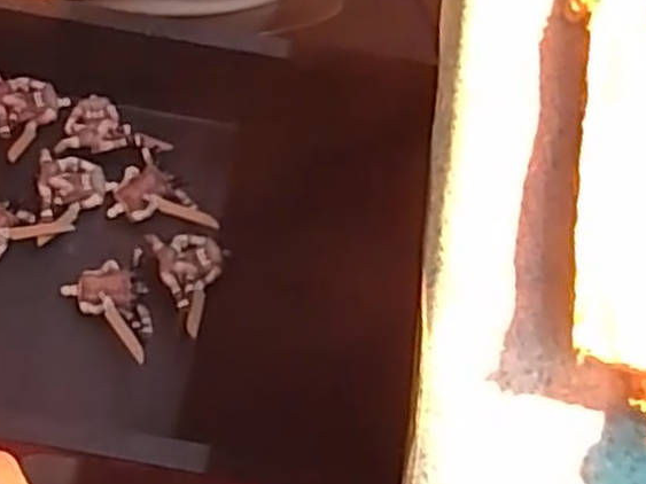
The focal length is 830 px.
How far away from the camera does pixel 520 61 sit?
333 mm

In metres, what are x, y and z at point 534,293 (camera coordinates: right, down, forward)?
(0.069, 0.017, 0.290)

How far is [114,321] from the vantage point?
547 millimetres

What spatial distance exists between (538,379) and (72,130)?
434 mm

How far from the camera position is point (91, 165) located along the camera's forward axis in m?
0.600

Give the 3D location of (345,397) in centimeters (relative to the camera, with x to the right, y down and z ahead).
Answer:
(1.5, 11.1, 59.4)

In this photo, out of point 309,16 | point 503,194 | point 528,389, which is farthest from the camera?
point 309,16

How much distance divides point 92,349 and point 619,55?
37.3 cm

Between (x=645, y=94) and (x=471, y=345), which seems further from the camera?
(x=645, y=94)

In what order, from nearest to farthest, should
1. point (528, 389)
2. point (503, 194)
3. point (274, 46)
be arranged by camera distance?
1. point (528, 389)
2. point (503, 194)
3. point (274, 46)

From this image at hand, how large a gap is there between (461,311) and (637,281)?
0.180ft

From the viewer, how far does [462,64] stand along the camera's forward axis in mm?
329

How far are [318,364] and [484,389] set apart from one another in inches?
13.27

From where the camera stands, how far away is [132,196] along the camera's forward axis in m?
0.591

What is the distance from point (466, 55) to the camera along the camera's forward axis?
33.1 cm

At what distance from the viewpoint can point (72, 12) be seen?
1.871 ft

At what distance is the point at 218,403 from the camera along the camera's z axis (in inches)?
23.43

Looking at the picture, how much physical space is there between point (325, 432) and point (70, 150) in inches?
10.91

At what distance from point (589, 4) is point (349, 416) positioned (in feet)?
1.113

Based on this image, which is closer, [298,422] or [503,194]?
[503,194]

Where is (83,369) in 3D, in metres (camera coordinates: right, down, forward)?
(-0.163, 0.087, 0.542)

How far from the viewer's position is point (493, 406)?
27.1 cm

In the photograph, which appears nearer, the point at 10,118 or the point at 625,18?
the point at 625,18
